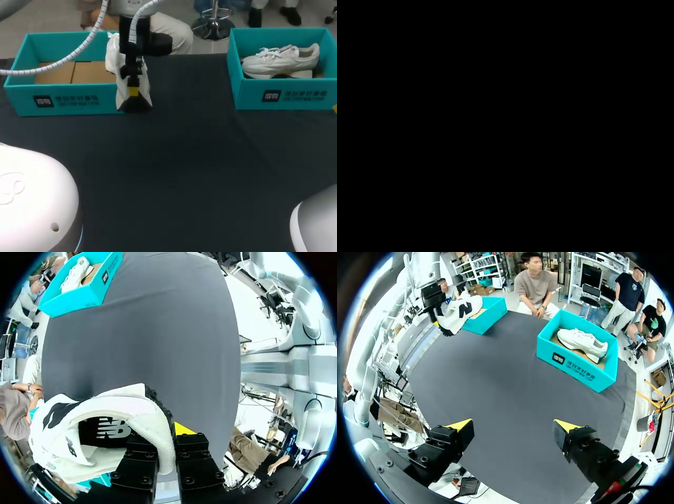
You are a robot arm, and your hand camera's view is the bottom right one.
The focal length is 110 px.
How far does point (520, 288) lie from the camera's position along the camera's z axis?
0.963 metres

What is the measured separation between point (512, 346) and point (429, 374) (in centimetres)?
61.4

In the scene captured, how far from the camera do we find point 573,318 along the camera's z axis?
48.7cm

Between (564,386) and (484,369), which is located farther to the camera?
(484,369)

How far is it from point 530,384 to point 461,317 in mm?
433

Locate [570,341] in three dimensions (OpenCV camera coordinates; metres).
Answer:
(0.288, -0.201, 0.489)

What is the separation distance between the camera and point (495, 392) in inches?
19.41

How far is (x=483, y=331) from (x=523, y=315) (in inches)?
12.32

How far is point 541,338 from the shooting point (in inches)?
16.17

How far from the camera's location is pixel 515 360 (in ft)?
1.790

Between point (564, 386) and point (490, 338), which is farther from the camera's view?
point (490, 338)

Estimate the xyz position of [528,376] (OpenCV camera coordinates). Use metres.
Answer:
(0.067, -0.021, 0.502)

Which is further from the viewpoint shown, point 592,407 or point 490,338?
point 490,338

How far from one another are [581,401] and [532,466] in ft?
1.142

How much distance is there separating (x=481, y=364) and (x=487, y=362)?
0.037 metres

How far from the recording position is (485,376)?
21.01 inches

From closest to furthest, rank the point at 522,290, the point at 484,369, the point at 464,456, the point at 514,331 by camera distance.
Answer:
the point at 464,456
the point at 484,369
the point at 514,331
the point at 522,290

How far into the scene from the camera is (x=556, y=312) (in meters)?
1.088

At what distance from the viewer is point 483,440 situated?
0.415m

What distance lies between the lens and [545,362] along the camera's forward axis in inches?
20.49

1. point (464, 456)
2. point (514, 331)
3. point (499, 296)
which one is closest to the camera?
point (464, 456)

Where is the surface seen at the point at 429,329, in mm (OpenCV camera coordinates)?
(-1067, -660, 966)

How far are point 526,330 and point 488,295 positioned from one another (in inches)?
129.07
